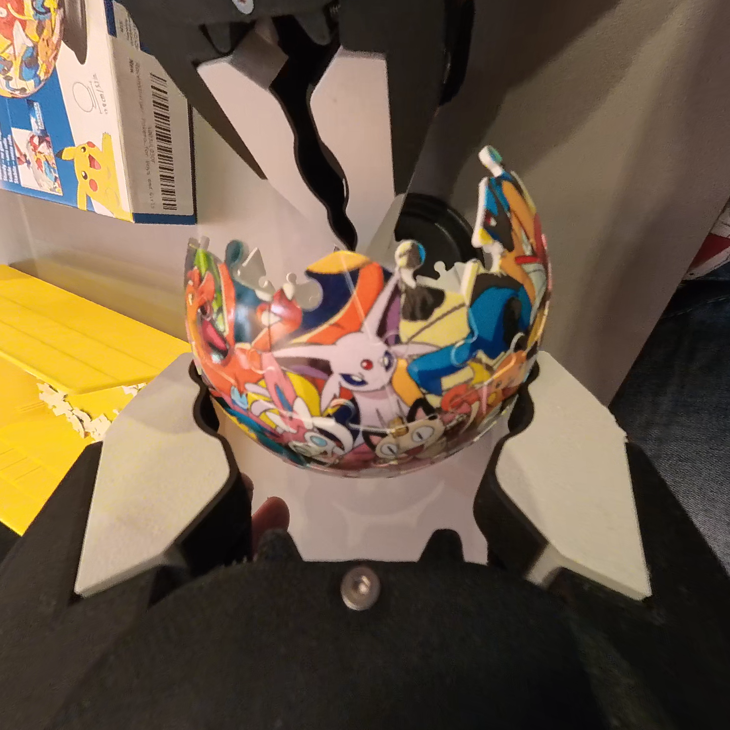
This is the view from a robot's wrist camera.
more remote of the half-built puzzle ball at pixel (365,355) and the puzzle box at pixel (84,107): The puzzle box
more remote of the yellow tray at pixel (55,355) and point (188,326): The yellow tray at pixel (55,355)
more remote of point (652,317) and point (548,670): Point (652,317)
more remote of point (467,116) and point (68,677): Point (467,116)
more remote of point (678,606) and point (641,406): Point (641,406)
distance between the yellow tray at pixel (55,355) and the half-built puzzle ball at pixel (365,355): 0.235 metres
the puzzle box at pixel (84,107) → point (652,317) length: 0.306 metres
